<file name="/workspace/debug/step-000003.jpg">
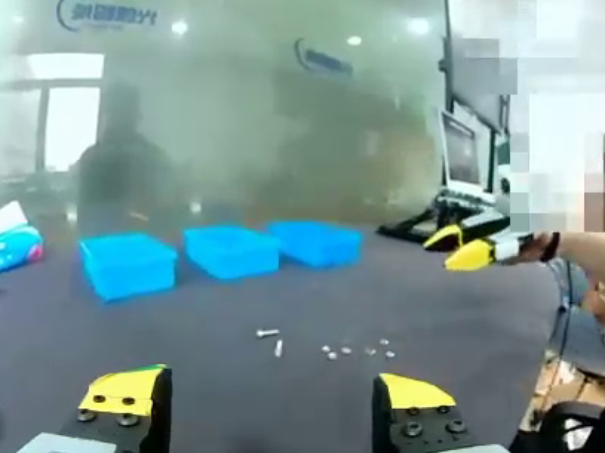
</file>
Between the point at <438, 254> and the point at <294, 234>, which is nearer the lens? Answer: It's the point at <294, 234>.
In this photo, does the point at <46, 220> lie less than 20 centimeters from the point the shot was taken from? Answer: Nope
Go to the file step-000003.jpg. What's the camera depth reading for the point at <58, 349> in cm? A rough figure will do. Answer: Somewhere near 22 centimeters.
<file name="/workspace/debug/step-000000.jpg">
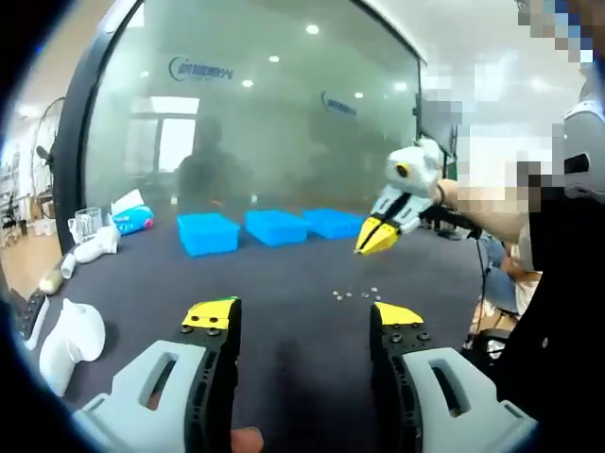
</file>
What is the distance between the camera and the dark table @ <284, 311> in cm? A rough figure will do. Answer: It's 23 centimeters away.
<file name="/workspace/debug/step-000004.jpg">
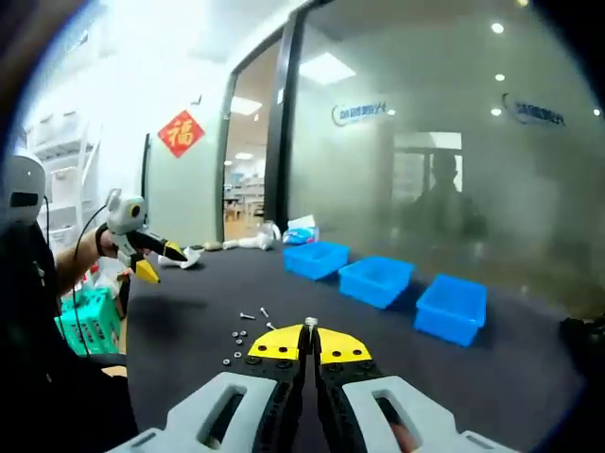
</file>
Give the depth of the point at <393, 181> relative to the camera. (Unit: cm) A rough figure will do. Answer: I'd say 59 centimeters.
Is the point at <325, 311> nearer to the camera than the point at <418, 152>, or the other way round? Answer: The point at <325, 311> is nearer the lens.
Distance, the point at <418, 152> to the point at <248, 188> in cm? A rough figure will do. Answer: Approximately 154 centimeters.
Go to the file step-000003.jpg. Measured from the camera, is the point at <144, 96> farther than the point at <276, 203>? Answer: Nope
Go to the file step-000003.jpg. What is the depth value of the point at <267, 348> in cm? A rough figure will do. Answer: The point at <267, 348> sits about 29 centimeters away.
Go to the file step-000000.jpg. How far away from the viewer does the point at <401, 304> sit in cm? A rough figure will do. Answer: Roughly 25 centimeters from the viewpoint.
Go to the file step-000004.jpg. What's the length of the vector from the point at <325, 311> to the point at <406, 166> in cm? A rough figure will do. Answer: roughly 48 centimeters
